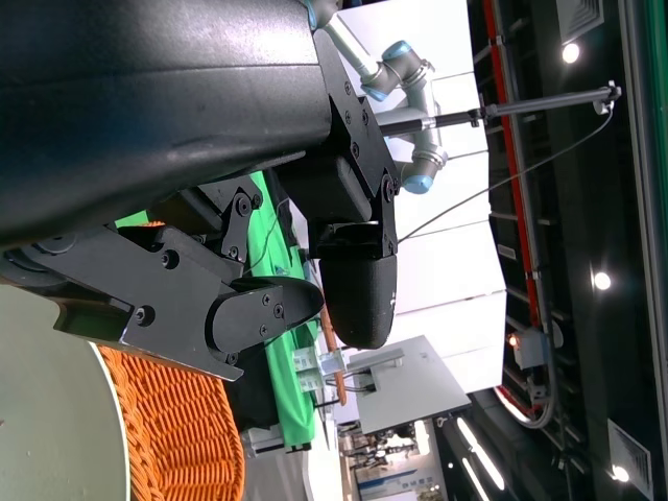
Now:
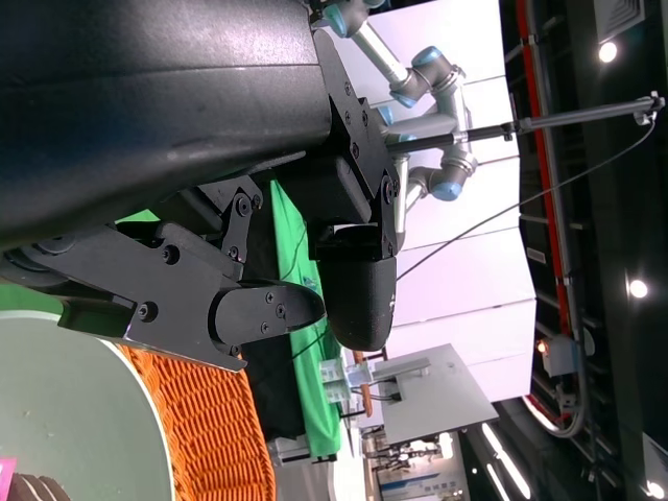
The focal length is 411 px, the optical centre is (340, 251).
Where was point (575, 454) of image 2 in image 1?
[546, 444]
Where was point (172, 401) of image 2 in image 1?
[136, 377]
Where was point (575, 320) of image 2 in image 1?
[544, 314]
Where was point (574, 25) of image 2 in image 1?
[539, 26]
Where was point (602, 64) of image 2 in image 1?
[566, 64]
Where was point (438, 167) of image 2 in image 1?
[410, 160]
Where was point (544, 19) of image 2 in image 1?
[510, 21]
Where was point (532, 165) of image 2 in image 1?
[502, 163]
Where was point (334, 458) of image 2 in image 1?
[308, 447]
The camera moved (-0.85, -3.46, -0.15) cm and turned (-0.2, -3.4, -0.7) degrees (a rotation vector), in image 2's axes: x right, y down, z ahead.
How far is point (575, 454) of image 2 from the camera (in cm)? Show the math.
Same point in image 1: (546, 444)
Lens distortion: small
With the camera's turn undone = (546, 444) rotated by (0.2, 3.4, 0.7) degrees = (575, 451)
Shift in y = 451 - 454 = -3 px, too small to triangulate
Depth ≈ 459.5 cm
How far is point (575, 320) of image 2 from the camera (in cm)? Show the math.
Same point in image 1: (544, 314)
Lens distortion: small
With the camera's turn undone = (544, 314) rotated by (0.2, 3.4, 0.7) degrees = (574, 317)
Shift in y = 317 - 320 = -3 px, too small to triangulate
Depth ≈ 387.3 cm
